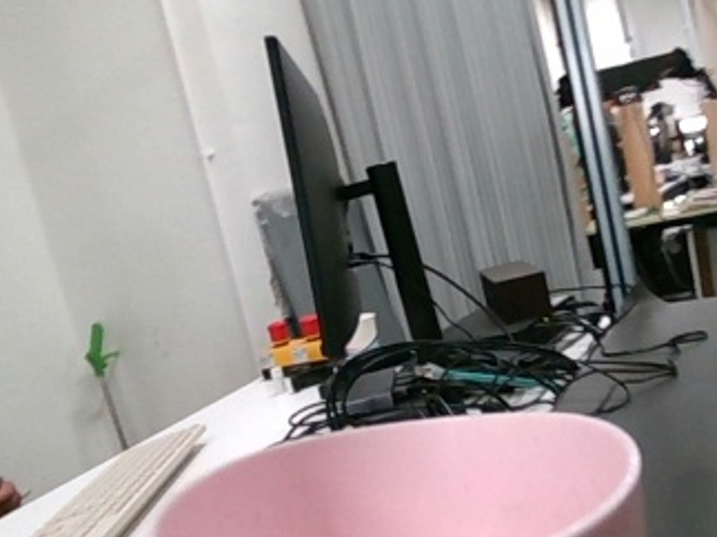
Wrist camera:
From the lens, point 560,513 is about thirteen centimetres away.
The picture puts point 238,265 at a depth of two hundred fifty-two centimetres.
The distance from the camera to point 489,89 minus the distance to point 567,402 comes out to one hundred sixty-six centimetres.
Measured point to point, point 489,89 and point 560,513 are two hundred sixty-one centimetres apart.
Between point 678,327 and point 21,14, the one more in the foreground is point 678,327.
